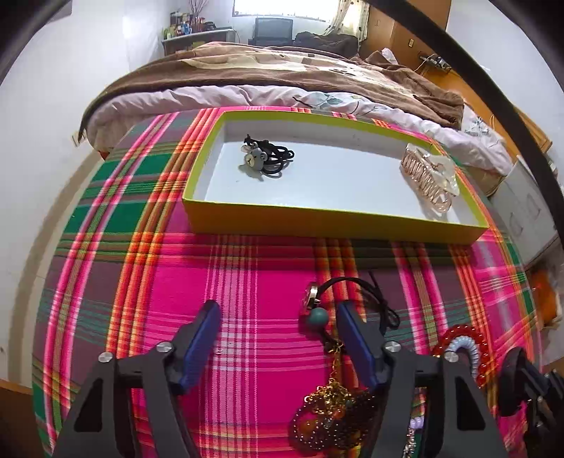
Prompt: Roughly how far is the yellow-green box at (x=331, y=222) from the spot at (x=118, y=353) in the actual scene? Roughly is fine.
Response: It's about 17 cm.

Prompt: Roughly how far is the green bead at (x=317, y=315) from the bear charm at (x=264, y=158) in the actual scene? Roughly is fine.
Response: It's about 13 cm.

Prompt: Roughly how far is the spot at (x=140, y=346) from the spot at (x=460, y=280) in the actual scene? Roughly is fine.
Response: It's about 26 cm.

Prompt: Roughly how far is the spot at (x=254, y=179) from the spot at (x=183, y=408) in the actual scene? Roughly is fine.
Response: It's about 18 cm.

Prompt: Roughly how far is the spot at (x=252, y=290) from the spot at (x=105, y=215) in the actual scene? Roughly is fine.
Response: It's about 16 cm.

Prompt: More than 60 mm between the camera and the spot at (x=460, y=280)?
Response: Yes

